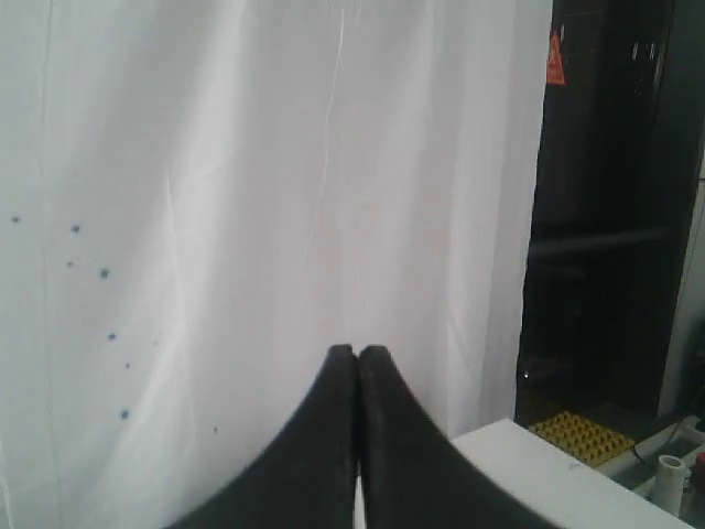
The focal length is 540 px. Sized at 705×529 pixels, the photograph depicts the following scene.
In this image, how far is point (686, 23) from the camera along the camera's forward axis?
208.5 cm

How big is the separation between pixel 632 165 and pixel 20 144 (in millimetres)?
2284

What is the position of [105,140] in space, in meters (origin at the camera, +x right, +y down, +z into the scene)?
(-0.274, -0.111, 0.608)

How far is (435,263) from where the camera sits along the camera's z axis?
2.974ft

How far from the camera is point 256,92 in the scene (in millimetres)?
688

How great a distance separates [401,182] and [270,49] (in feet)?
0.92

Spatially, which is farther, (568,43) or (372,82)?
(568,43)

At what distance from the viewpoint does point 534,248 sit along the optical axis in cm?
173.3

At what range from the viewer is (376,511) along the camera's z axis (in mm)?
63

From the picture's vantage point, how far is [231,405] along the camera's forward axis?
0.75m

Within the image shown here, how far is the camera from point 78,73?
582 mm

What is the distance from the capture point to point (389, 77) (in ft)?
2.59

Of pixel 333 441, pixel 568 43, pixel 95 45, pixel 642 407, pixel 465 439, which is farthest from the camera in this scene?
pixel 642 407

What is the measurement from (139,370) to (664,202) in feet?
7.14

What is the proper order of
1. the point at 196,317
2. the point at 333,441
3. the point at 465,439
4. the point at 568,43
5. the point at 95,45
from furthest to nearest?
the point at 568,43
the point at 465,439
the point at 196,317
the point at 95,45
the point at 333,441

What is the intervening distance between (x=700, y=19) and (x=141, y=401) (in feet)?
7.64

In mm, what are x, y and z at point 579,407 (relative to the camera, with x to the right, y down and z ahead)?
(1035, 757, 2476)

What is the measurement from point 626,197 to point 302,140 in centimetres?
198.6

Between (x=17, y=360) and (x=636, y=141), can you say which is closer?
(x=17, y=360)

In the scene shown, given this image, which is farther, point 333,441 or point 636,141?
point 636,141

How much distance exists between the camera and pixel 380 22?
76.5 centimetres

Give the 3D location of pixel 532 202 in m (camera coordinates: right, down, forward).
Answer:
(0.337, -0.070, 1.011)

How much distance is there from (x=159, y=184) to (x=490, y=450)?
0.66 metres
